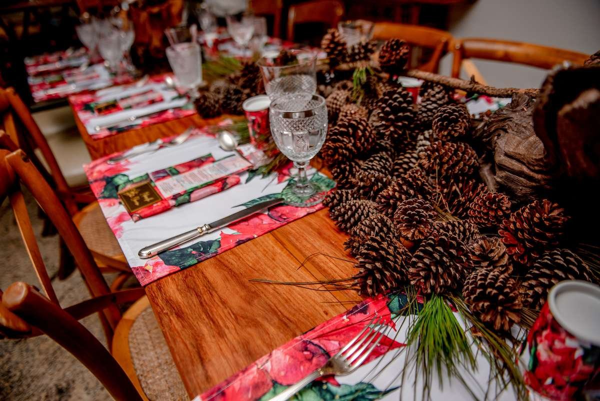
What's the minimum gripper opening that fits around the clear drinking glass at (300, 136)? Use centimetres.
about 7.3cm
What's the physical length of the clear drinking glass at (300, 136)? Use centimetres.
about 15.7cm
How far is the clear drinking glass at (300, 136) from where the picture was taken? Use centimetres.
about 57.0cm
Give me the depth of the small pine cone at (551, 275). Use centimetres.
about 41.2cm
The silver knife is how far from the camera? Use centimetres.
about 56.1cm
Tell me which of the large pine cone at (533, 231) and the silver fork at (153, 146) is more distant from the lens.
the silver fork
